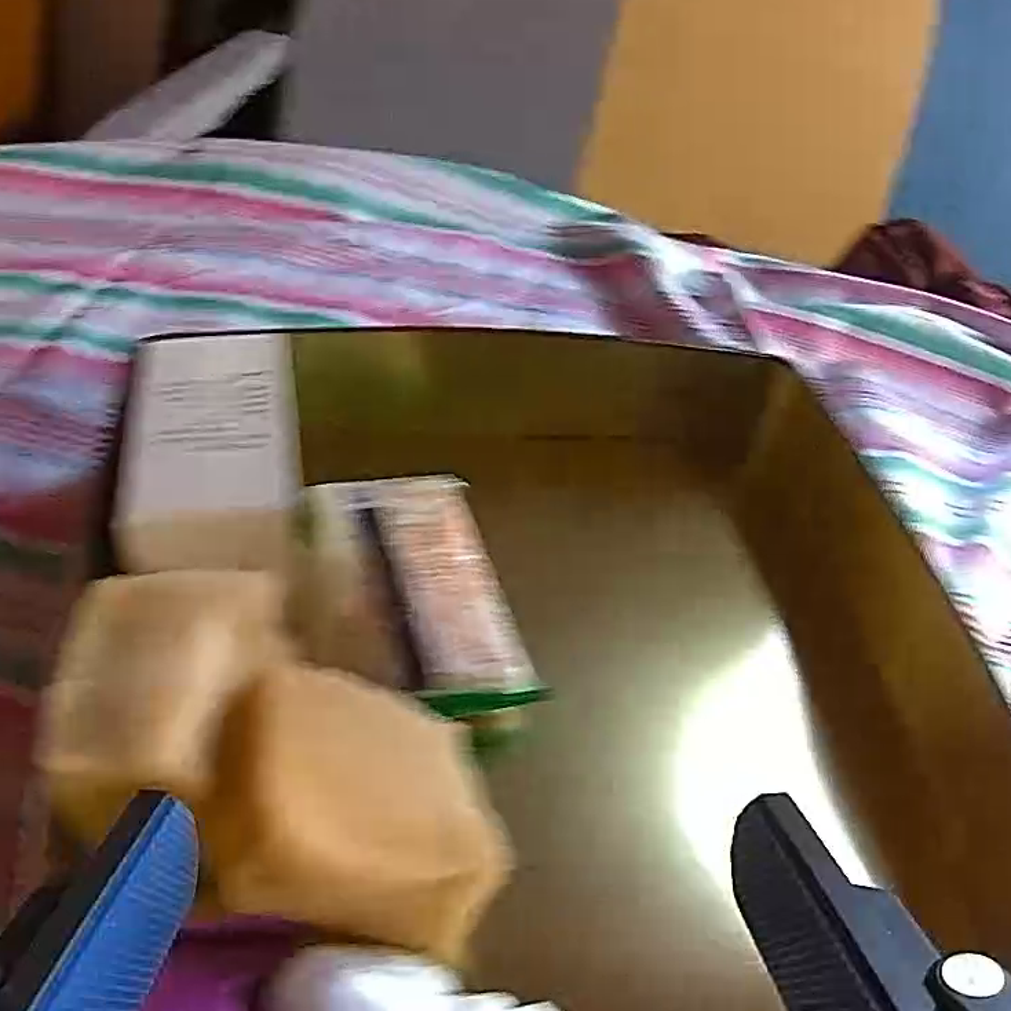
- Give me the depth of the thicker yellow sponge block at (354, 821).
- 174mm
- the thicker yellow sponge block at (354, 821) how wide
- 66mm
